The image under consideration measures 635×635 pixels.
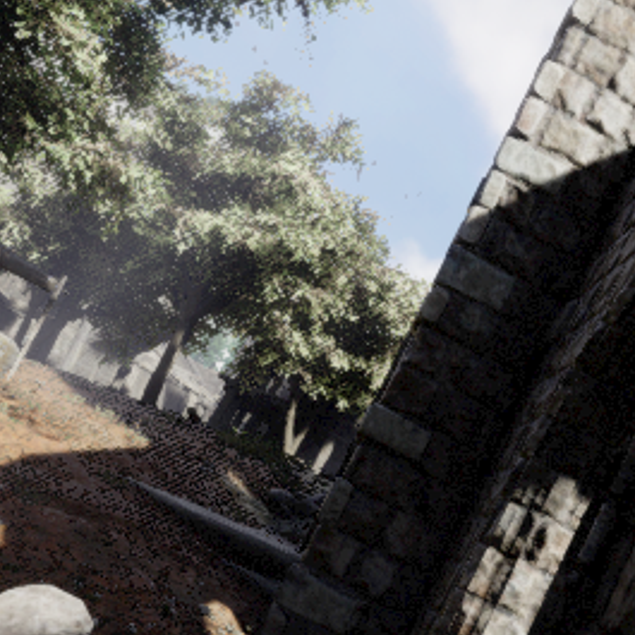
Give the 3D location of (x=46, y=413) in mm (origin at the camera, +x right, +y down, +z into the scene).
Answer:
(-3175, 1205, 9325)

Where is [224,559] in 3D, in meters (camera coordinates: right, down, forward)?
(-1.03, 2.72, 8.31)

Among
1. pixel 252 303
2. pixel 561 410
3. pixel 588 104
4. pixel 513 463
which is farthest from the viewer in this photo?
pixel 252 303

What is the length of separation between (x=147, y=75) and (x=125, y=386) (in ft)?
109

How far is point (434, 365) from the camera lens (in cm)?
715

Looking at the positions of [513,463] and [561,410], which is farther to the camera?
[513,463]

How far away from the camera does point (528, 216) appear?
24.5 ft

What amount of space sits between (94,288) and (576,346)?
1780cm

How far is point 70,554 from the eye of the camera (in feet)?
20.5

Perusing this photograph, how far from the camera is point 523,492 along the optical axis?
4.96 meters

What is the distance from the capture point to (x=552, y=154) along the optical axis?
7622 mm

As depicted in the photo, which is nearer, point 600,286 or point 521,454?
point 521,454

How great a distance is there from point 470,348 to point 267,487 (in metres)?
8.40

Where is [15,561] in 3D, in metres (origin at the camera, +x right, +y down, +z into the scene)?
(-2.32, 1.92, 5.89)

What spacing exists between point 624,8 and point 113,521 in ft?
23.3

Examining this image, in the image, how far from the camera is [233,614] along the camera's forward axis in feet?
22.1

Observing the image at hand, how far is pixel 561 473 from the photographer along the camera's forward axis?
485cm

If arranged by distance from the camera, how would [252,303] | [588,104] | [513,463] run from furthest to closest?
[252,303], [588,104], [513,463]

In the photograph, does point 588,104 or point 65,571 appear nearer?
point 65,571

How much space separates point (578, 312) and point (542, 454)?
169cm

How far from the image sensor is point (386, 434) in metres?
6.93

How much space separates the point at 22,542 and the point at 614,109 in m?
6.69

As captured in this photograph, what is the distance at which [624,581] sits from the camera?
108 inches
